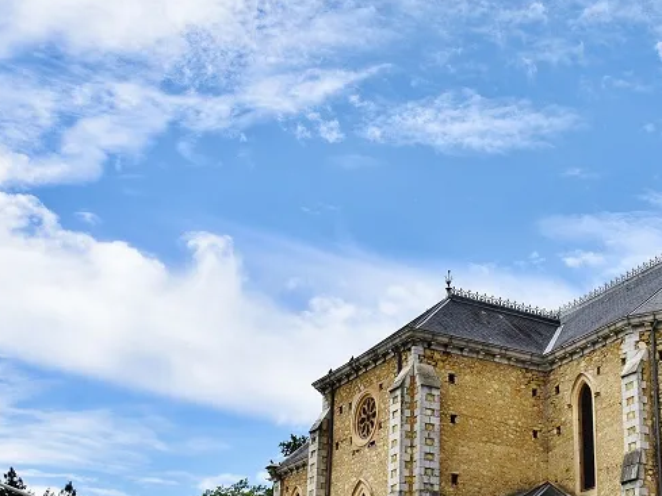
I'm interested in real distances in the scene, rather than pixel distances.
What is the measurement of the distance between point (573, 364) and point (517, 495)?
4466 mm

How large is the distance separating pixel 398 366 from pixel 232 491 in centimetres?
3781

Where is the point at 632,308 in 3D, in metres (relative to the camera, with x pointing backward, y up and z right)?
(-35.70, -1.94, 9.47)

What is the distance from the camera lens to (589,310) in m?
40.1

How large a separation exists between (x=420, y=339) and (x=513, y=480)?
539 centimetres

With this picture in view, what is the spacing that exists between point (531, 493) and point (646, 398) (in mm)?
5097

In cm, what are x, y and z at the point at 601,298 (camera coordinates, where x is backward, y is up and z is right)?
(-4016, -179, 953)

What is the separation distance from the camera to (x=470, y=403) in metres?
36.2

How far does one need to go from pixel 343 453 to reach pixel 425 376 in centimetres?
563

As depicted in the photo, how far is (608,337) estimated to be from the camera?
34.5 metres

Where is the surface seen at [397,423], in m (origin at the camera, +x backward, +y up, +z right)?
(-35.18, -5.36, 2.04)

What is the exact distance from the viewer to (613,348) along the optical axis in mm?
34291

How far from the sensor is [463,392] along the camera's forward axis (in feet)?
119

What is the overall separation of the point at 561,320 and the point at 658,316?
9227mm

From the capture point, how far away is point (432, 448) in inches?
1375

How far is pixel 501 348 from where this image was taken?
3716 centimetres

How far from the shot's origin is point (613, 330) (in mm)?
34169

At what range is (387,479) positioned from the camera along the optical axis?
35554 mm
